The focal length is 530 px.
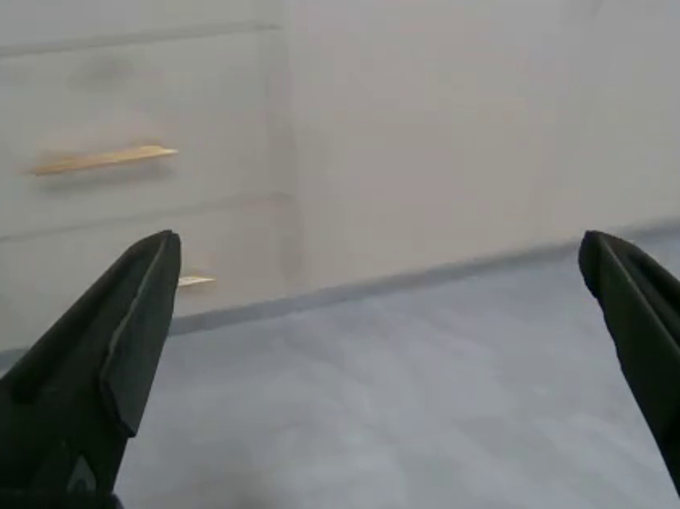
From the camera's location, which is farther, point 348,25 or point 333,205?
point 333,205

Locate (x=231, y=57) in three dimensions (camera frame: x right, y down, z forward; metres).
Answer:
(-0.125, -0.226, 0.610)

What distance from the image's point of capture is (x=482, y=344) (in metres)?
0.935

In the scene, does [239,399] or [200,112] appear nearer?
[200,112]

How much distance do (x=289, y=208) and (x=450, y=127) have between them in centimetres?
27.3

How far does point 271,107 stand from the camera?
0.678 m

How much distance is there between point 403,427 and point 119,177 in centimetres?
56.0

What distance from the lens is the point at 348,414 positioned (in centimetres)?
85.6

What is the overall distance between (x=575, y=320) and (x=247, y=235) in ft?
2.010

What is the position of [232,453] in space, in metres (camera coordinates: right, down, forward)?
(-0.165, 0.305, 0.814)

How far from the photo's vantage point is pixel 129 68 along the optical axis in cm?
58.0

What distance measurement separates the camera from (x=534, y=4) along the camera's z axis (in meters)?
0.683

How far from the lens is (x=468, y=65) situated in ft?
2.383

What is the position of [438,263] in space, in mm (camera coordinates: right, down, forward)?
(194, 17, 1044)

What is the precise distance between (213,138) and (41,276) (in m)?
0.336

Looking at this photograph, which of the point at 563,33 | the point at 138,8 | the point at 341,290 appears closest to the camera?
the point at 138,8

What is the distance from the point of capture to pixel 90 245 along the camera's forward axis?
0.751m

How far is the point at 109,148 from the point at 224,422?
45.0 centimetres

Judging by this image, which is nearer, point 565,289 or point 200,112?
point 200,112

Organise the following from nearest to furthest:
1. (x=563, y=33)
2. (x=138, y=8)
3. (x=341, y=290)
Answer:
(x=138, y=8), (x=563, y=33), (x=341, y=290)

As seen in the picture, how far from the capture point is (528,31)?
0.711 metres

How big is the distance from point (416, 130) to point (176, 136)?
342 mm

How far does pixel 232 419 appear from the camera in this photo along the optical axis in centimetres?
84.1
